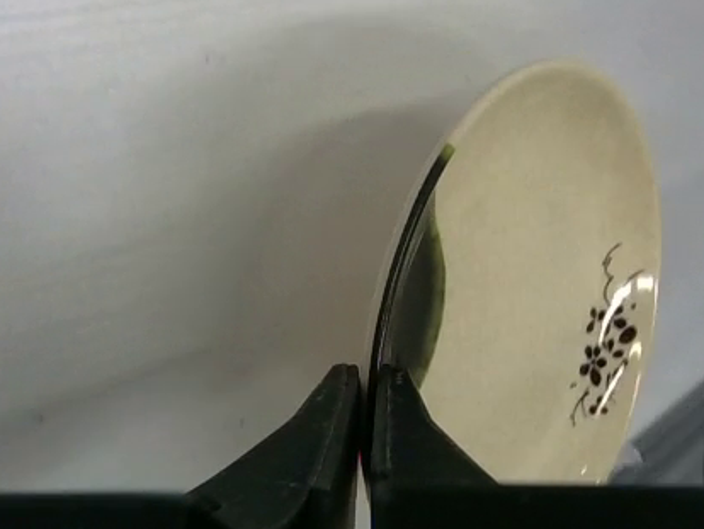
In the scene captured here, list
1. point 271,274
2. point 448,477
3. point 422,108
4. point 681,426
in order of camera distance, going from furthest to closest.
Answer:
point 681,426 → point 422,108 → point 271,274 → point 448,477

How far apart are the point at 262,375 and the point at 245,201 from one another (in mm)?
51

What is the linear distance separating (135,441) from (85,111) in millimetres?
85

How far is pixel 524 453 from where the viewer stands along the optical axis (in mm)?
200

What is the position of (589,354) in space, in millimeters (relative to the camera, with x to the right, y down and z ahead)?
(80, 30, 217)

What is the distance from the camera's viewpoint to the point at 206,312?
7.25 inches

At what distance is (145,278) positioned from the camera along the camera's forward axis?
0.568ft

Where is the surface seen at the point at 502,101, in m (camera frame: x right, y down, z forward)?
(0.034, -0.037, 0.150)

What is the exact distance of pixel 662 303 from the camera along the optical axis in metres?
0.324

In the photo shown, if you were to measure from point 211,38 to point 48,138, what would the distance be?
0.047m

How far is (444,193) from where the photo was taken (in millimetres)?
151

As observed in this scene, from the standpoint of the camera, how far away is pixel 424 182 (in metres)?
0.135

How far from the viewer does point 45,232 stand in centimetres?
15.8

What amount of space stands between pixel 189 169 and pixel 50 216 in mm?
36

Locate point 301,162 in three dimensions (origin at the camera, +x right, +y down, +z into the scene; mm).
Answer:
(-14, -29, 194)

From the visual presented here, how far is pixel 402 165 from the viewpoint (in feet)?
0.706

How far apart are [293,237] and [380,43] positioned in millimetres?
64

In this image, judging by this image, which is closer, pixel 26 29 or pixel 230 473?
pixel 230 473

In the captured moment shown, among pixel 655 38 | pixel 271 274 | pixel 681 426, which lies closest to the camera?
pixel 271 274

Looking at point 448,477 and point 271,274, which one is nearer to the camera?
point 448,477

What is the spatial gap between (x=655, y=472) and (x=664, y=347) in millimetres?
76

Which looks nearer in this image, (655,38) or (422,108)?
(422,108)

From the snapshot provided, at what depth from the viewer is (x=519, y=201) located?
0.174m
